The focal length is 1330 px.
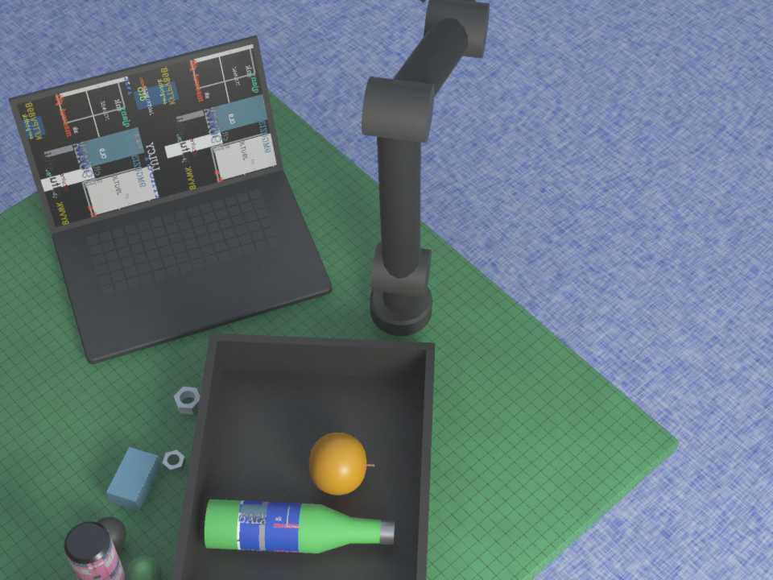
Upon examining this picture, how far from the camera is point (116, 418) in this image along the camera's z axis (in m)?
1.783

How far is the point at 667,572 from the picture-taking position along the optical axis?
7.695 feet

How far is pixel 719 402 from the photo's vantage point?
100.24 inches

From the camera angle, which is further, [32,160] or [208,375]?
[32,160]

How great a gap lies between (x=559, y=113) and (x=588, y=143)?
10.8cm

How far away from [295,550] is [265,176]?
62.3 cm

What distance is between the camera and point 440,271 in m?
1.924

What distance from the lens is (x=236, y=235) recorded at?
194.7 centimetres

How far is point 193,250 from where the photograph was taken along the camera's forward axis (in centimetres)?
193.0

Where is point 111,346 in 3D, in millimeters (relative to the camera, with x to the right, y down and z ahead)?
(-379, 78, 1835)

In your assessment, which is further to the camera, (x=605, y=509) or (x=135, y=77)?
(x=135, y=77)

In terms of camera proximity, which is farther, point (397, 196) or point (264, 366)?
point (264, 366)

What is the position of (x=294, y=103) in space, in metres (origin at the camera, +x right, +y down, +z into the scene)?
(-0.208, -0.420, 3.001)

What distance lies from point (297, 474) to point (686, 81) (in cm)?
168.9

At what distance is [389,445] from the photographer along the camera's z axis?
5.757 ft

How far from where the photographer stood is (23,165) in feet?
9.501

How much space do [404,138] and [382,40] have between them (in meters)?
1.681
